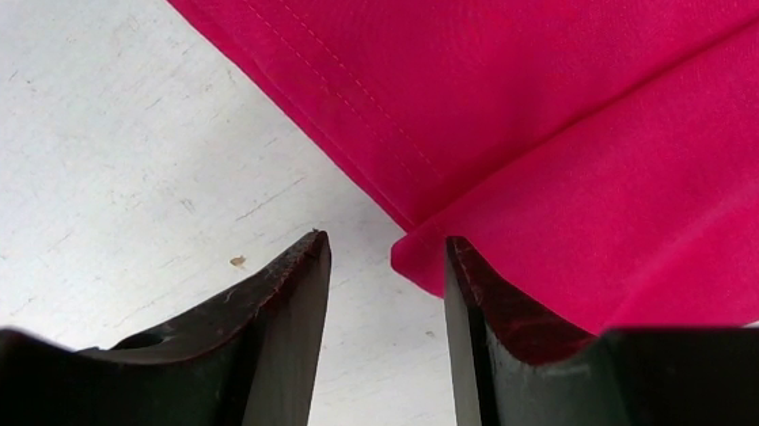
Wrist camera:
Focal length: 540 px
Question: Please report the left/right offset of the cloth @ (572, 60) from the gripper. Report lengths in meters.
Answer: The side-to-side move that centers the gripper on the cloth @ (572, 60) is 0.050 m to the right.

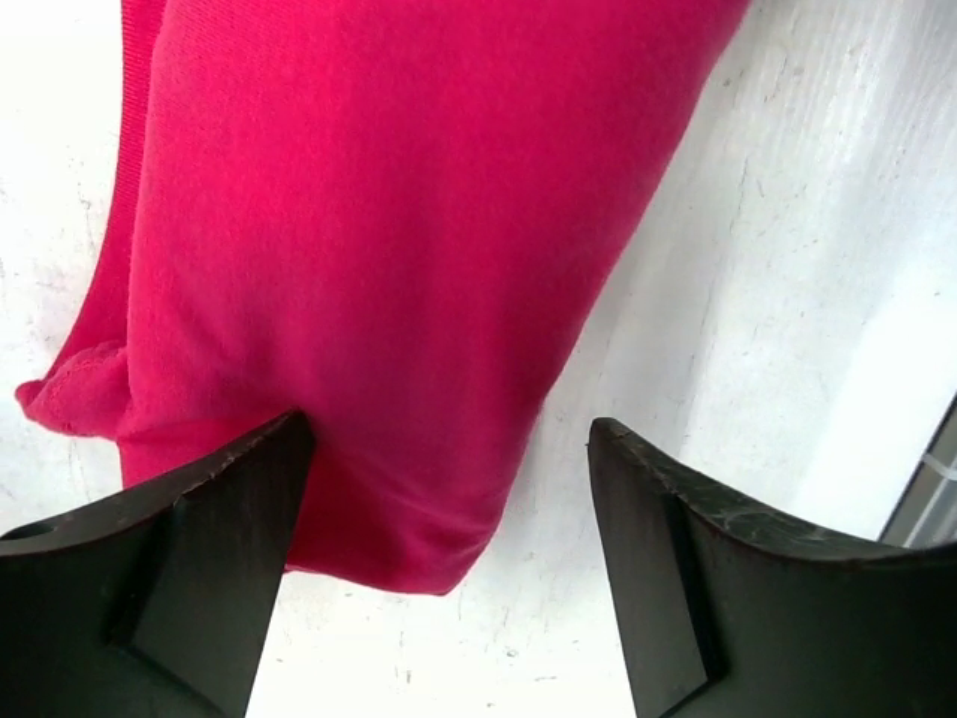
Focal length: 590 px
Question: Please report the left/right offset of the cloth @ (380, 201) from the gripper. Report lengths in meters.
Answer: The side-to-side move that centers the gripper on the cloth @ (380, 201) is 0.012 m to the left.

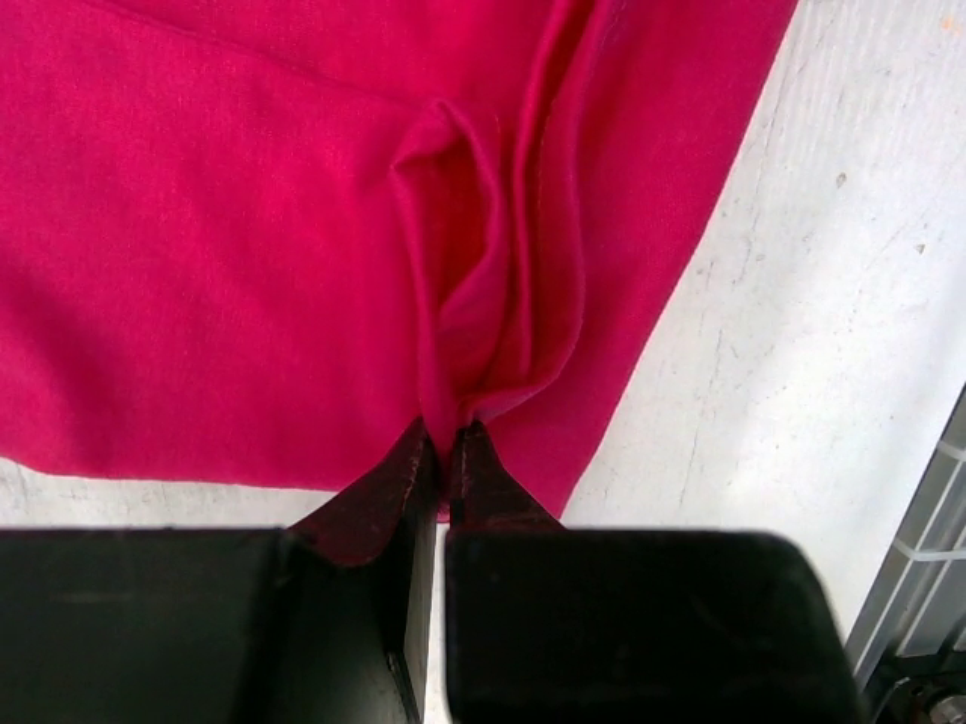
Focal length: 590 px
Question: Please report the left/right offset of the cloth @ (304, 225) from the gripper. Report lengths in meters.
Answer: The side-to-side move that centers the gripper on the cloth @ (304, 225) is 0.035 m to the left.

